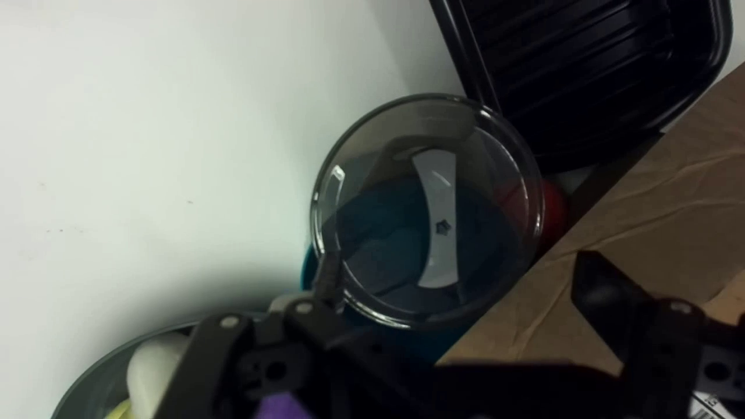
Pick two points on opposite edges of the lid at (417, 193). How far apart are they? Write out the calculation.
Actual size ≈ 11.1 cm
Endpoints: (369, 114), (487, 307)
Size in the image = √((487 − 369)² + (307 − 114)²) = 226 px
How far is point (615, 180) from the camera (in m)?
0.214
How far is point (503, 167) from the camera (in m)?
0.196
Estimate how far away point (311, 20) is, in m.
0.240
